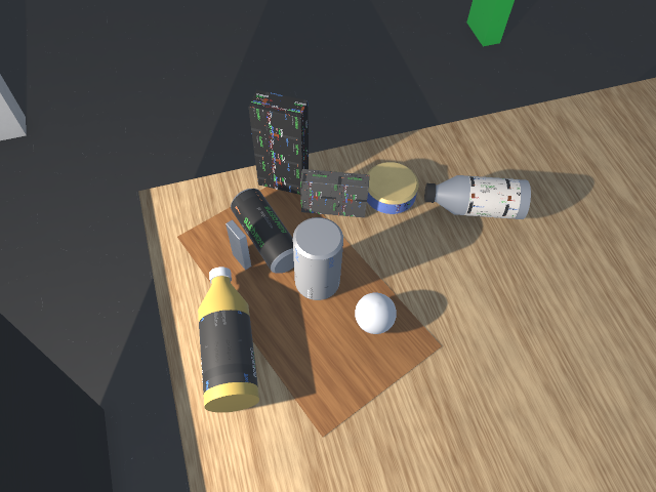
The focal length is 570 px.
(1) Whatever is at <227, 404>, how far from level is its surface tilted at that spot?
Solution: Approx. 90°.
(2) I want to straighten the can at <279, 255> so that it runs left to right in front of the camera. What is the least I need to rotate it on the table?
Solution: Approx. 58°.
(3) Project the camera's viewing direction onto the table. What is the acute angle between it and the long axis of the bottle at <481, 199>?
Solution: Approx. 88°.
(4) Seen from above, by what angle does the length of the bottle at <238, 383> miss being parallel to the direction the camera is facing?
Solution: Approx. 12°.
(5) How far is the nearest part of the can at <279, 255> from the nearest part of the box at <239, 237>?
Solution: Approx. 0.016 m.
